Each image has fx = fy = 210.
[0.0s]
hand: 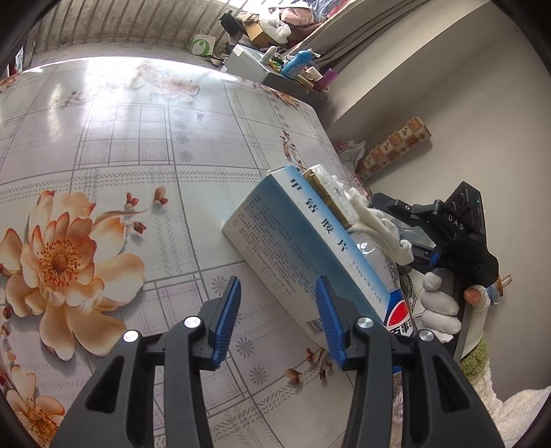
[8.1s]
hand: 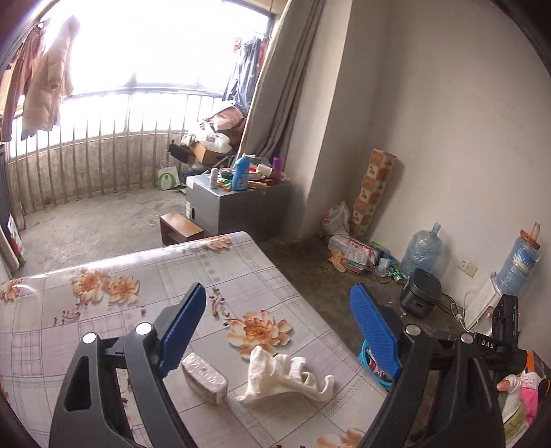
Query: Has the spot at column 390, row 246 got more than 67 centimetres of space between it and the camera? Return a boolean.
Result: true
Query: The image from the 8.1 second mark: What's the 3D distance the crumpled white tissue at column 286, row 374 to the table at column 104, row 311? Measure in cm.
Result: 32.1 centimetres
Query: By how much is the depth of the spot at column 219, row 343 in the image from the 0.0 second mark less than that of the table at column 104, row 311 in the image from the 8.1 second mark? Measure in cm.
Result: 19.1 centimetres
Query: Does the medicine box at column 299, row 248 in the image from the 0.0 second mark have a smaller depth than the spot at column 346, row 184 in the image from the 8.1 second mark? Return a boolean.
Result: true
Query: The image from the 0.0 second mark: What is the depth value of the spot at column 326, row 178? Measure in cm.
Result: 15.1 centimetres
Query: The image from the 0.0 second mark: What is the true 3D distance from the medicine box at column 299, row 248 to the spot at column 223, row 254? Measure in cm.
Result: 6.0 centimetres
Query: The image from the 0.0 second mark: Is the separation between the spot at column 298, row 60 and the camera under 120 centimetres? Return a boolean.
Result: true
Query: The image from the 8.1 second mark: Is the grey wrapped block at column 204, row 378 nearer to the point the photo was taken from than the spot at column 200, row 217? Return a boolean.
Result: true
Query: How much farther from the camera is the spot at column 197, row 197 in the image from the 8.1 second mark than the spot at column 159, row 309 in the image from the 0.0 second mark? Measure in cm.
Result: 100.3 centimetres
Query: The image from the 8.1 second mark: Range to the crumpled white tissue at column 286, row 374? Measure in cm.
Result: 23.3 centimetres
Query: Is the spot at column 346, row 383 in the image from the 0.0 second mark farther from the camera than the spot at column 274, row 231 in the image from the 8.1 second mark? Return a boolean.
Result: false
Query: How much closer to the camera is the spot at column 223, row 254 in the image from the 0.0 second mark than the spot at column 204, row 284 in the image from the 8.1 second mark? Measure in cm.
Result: 23.4 centimetres
